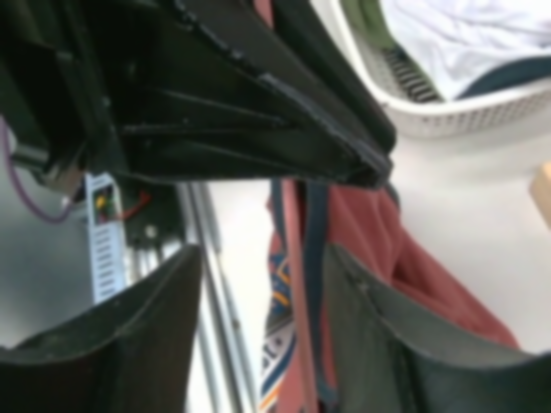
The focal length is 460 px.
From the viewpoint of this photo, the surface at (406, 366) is 6.5 centimeters away.
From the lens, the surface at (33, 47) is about 10.0 centimeters away.
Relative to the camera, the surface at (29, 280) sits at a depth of 54.3 centimeters.
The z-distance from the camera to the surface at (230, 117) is 12.4 centimeters.
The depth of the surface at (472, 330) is 38.3 centimeters.
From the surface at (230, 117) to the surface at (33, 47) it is 5.0 centimeters.
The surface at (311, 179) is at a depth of 14.4 centimeters.
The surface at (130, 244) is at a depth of 52.3 centimeters.
